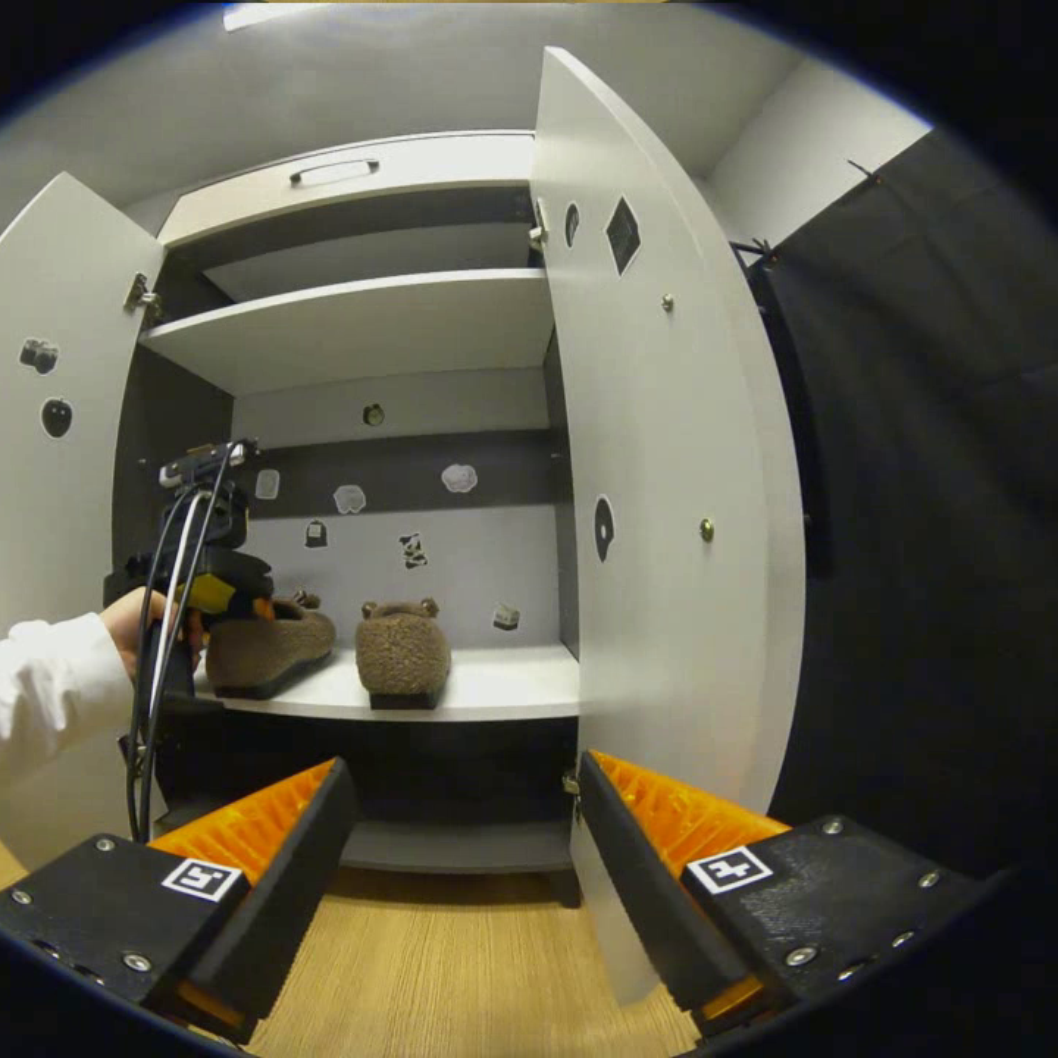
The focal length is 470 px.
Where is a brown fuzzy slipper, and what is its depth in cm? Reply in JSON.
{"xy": [401, 641], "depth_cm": 36.3}
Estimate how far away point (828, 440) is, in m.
0.65
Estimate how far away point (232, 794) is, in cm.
45.9
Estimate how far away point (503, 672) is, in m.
0.50
